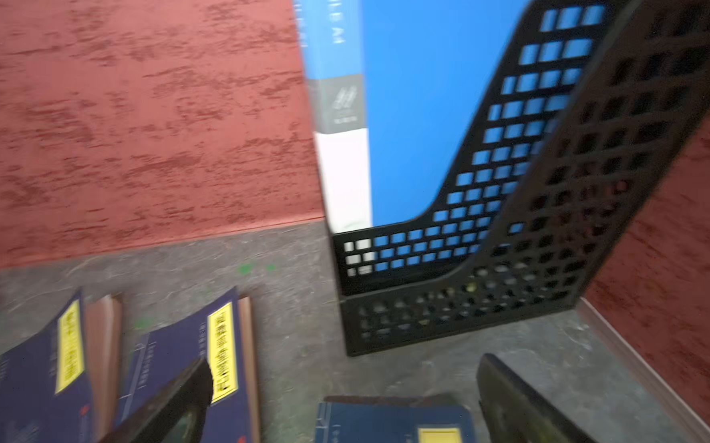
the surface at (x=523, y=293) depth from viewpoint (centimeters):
28
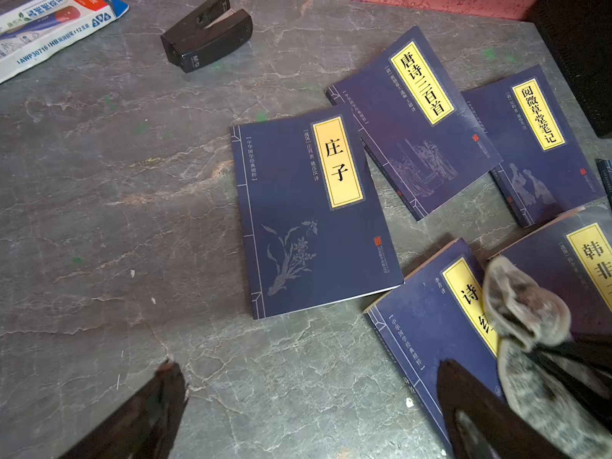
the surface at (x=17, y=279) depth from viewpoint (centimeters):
21
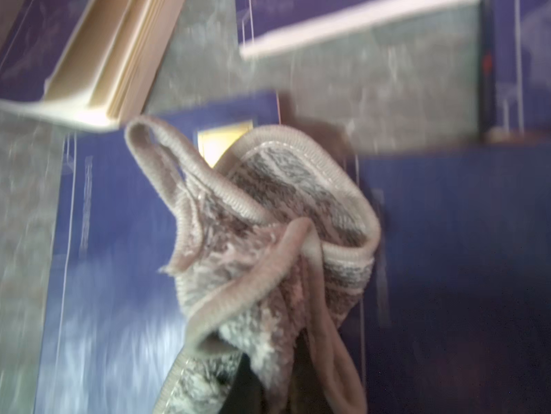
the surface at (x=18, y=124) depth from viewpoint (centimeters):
17
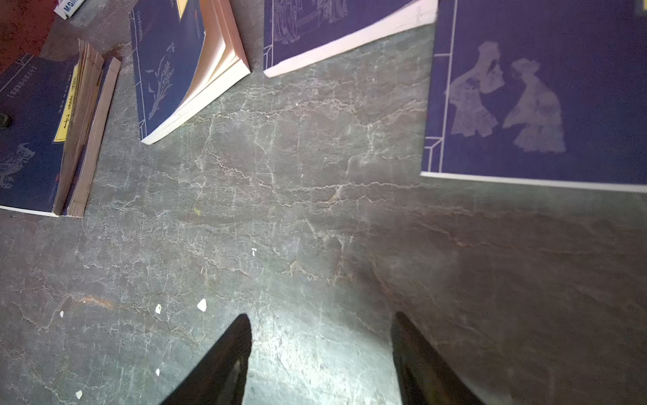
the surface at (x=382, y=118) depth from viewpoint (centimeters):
15
